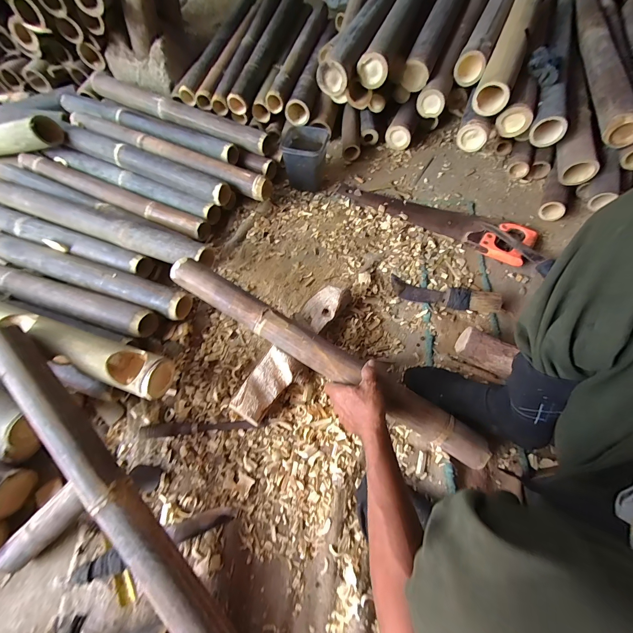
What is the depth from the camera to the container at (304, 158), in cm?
83.9
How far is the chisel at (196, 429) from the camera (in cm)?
59.0
